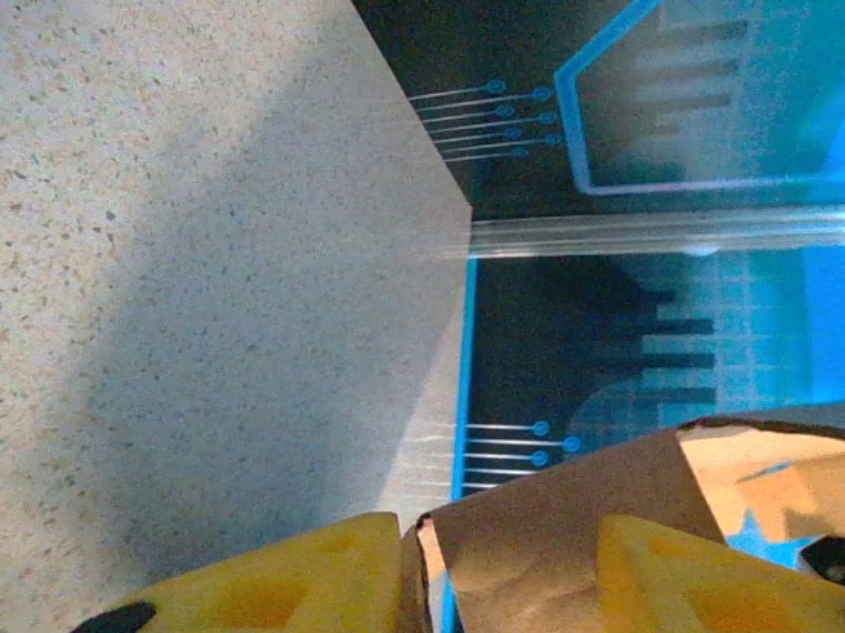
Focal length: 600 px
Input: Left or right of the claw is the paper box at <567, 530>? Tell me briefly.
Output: Easy: right.
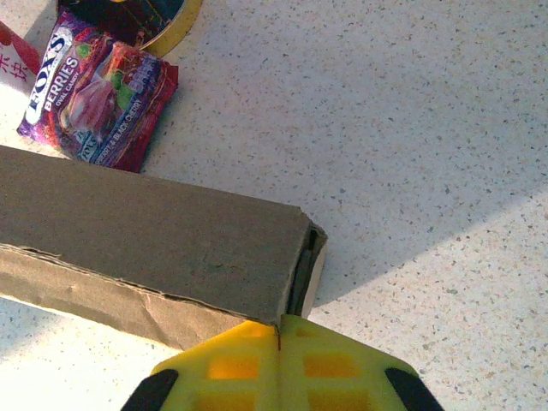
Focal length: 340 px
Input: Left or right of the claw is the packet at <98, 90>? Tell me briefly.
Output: Easy: left.
